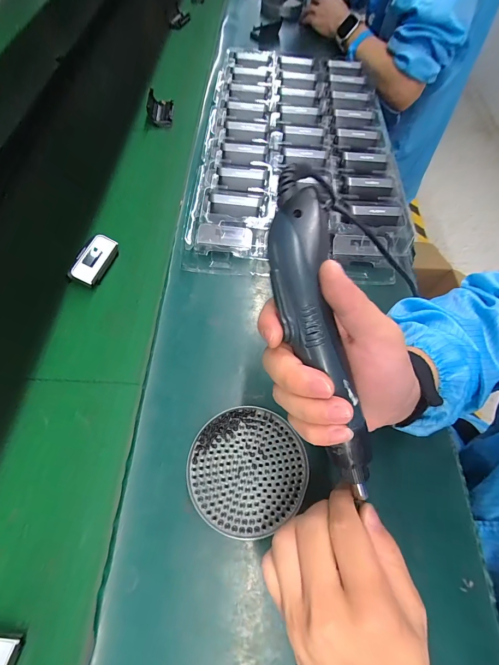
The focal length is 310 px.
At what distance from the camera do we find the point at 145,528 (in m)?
0.281

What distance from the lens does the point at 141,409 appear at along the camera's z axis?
1.081ft

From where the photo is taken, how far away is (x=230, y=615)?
0.257 m

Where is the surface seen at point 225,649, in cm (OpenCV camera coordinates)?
(-1.9, 25.6, 24.8)

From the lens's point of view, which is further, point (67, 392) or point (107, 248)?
point (107, 248)

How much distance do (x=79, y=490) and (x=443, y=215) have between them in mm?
1756

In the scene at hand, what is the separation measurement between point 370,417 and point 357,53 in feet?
2.599

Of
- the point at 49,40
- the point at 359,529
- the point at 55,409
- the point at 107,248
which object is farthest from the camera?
the point at 49,40

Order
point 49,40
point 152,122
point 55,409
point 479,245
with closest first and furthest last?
point 55,409 < point 152,122 < point 49,40 < point 479,245

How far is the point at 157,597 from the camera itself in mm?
260

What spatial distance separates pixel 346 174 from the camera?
18.13 inches

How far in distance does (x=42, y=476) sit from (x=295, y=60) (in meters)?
0.777

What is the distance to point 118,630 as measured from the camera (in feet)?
0.814

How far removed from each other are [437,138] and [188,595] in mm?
1100

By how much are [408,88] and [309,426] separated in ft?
2.360

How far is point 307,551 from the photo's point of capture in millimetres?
202

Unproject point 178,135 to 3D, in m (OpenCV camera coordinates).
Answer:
(-0.140, -0.386, 0.601)

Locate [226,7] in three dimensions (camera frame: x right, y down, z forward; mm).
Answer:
(-69, -972, 916)

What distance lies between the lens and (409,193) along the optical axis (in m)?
1.011

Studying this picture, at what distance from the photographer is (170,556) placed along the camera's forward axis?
0.896ft

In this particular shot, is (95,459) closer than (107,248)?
Yes

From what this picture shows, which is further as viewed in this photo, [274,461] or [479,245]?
[479,245]

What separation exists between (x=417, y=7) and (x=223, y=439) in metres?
0.776
